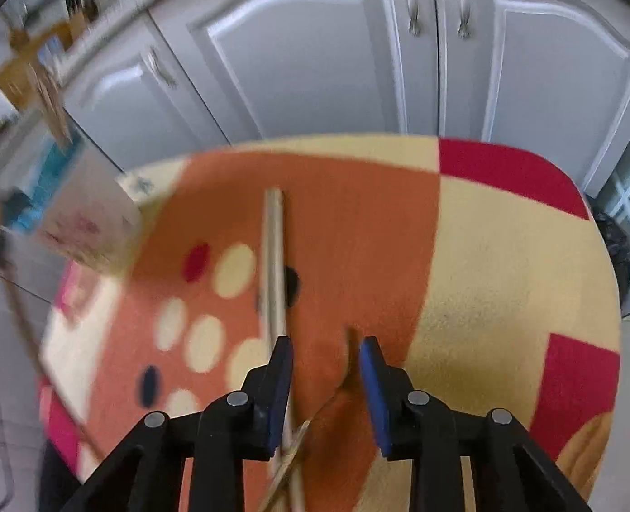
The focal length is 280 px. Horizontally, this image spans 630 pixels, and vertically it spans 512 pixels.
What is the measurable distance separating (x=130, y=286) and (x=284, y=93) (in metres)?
0.413

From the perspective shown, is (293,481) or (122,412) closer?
(293,481)

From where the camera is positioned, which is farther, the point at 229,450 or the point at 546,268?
the point at 546,268

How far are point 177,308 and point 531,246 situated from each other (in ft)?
0.851

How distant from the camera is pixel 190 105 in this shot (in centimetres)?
48.9

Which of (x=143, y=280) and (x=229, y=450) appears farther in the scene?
(x=143, y=280)

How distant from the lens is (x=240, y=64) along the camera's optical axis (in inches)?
15.56

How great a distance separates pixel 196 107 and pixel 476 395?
64.0 centimetres

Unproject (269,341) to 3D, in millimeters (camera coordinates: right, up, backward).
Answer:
(-28, -51, -161)

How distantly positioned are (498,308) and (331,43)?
0.426m

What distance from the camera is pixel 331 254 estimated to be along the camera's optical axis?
0.595 feet

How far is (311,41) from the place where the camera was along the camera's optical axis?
0.344m

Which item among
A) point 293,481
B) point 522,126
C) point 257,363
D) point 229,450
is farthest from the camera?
point 522,126

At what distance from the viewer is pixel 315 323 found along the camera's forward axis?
162 millimetres

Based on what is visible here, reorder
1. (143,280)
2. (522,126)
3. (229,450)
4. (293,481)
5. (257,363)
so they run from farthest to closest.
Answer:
(522,126), (143,280), (257,363), (293,481), (229,450)

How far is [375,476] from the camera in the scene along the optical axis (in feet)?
0.365

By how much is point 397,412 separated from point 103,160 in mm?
962

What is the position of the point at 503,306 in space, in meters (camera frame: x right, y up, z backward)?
(0.110, -0.028, -0.134)

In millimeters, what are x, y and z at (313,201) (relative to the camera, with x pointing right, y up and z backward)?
(-1, 41, -206)

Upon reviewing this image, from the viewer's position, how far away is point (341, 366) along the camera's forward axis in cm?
14.7

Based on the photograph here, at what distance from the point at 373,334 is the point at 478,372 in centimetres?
6.5

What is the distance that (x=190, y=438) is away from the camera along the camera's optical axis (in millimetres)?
63

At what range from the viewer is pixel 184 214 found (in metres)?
0.245
